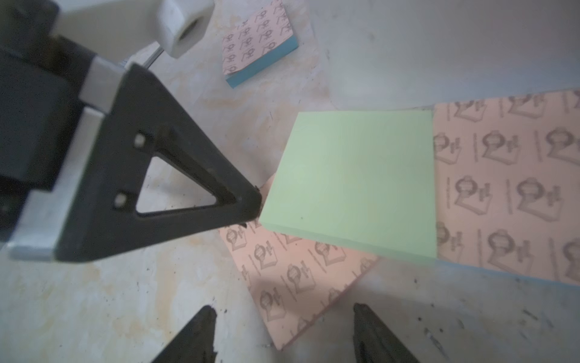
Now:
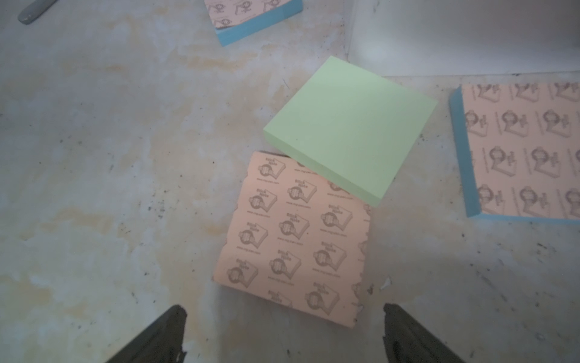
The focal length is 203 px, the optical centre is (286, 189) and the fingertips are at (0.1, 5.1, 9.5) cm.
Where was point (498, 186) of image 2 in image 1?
[458, 226]
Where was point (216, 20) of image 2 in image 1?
[226, 68]
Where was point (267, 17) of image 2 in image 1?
[266, 58]
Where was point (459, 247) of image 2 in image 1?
[407, 294]
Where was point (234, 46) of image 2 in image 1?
[240, 86]
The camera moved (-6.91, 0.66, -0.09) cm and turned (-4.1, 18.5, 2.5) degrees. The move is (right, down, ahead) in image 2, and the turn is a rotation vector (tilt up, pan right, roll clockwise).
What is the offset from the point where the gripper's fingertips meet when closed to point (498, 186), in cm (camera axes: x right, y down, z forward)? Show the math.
Same point in image 1: (458, 226)
Lens distortion: small
Corrected for the turn = (458, 226) rotated by (4.1, -18.5, -2.5) degrees = (367, 201)
Disparity in x = 367 − 498 = -131 px
Pixels from centre = 367 − 286 = 81 px
Depth = (focal length × move right − pixels from centre × move ahead) ÷ disparity = (203 × (-6.91) − 81 × (-0.09)) ÷ (-131) = (-1402.73 − (-7.29)) ÷ (-131) = -1395.44 ÷ (-131) = 10.7 cm
Right of the camera = (x − centre x) × depth ÷ focal length = (498 − 286) × 10.7 ÷ 203 = 11.2 cm
Down from the camera = (y − centre y) × depth ÷ focal length = (186 − 189) × 10.7 ÷ 203 = -0.2 cm
Offset = (right, down, depth) − fingertips = (11.2, -0.2, 10.7) − (0.1, 5.1, 9.5) = (11.1, -5.3, 1.2) cm
Between the fingers? no
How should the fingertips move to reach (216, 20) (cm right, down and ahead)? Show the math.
Same point in image 1: (226, 68)
Lens distortion: small
Corrected for the turn = (226, 68) rotated by (4.1, -18.5, -2.5) degrees = (131, 28)
Disparity in x = 131 − 216 = -85 px
Pixels from centre = 131 − 286 = -155 px
Depth = (focal length × move right − pixels from centre × move ahead) ÷ disparity = (203 × (-6.91) − (-155) × (-0.09)) ÷ (-85) = (-1402.73 − 13.95) ÷ (-85) = -1416.68 ÷ (-85) = 16.7 cm
Right of the camera ≈ -5.7 cm
Down from the camera ≈ -13.0 cm
Offset = (right, down, depth) − fingertips = (-5.7, -13.0, 16.7) − (0.1, 5.1, 9.5) = (-5.8, -18.1, 7.2) cm
Between the fingers? no
